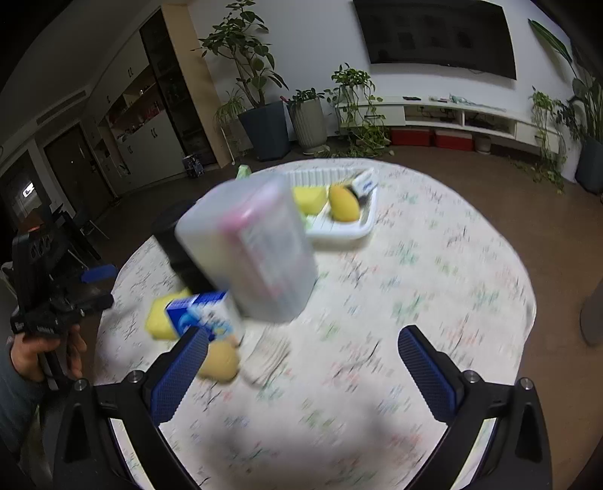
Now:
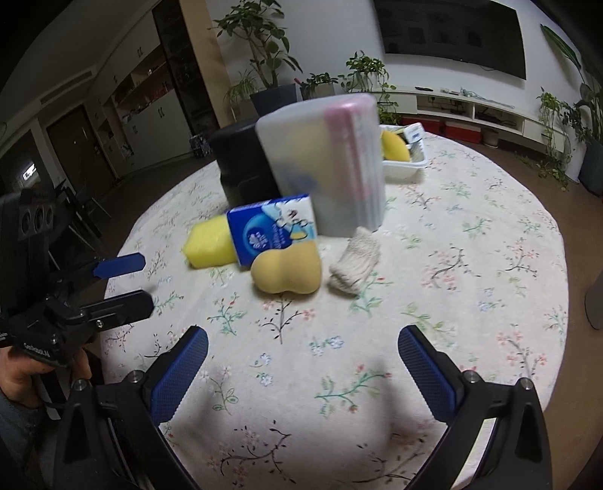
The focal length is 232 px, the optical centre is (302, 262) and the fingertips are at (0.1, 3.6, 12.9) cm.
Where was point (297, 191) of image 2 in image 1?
[221, 285]
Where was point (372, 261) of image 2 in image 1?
[276, 358]
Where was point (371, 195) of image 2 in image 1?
[281, 293]
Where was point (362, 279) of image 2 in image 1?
[265, 375]
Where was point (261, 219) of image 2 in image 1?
[188, 317]
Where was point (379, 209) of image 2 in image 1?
[297, 298]
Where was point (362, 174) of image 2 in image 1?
[265, 280]
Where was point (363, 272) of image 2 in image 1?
[266, 369]
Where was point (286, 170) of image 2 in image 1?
[207, 270]
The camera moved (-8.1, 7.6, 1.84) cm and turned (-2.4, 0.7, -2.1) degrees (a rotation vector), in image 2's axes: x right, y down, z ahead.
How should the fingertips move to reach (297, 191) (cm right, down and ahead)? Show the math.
In image 1: (221, 285)
Lens distortion: small
With the camera's turn undone = (221, 285) rotated by (2.4, -0.7, 2.1) degrees = (217, 272)
Parallax in y = 272 − 191 = 81 px
Pixels from centre = 272 − 262 = 10 px
Depth = (focal length × move down − pixels from centre × move ahead) / parallax = (232 × 7.6 − 10 × 1.84) / 81 = (1763.2 − 18.4) / 81 = 1744.8 / 81 = 21.5 cm
Right of the camera ≈ -0.5 cm
Down from the camera ≈ -6.8 cm
From the fingertips = (right, down, depth) − fingertips = (-0.5, -6.8, 21.5) − (0.1, 3.6, 12.9) = (-0.6, -10.4, 8.6) cm
Between the fingers? no
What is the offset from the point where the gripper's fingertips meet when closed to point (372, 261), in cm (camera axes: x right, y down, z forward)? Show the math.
In image 1: (276, 358)
Lens distortion: small
With the camera's turn undone = (276, 358) rotated by (2.4, -0.7, 2.1) degrees = (270, 346)
Parallax in x = 270 − 372 = -102 px
Pixels from centre = 270 − 302 = -32 px
Depth = (focal length × move right − pixels from centre × move ahead) / parallax = (232 × (-8.1) − (-32) × 1.84) / (-102) = (-1879.2 − (-58.88)) / (-102) = -1820.32 / (-102) = 17.8 cm
Right of the camera = (x − centre x) × depth / focal length = (372 − 302) × 17.8 / 232 = 5.4 cm
Down from the camera = (y − centre y) × depth / focal length = (261 − 262) × 17.8 / 232 = -0.1 cm
From the fingertips = (right, down, depth) − fingertips = (5.4, -0.1, 17.8) − (0.1, 3.6, 12.9) = (5.3, -3.7, 4.9) cm
Between the fingers? no
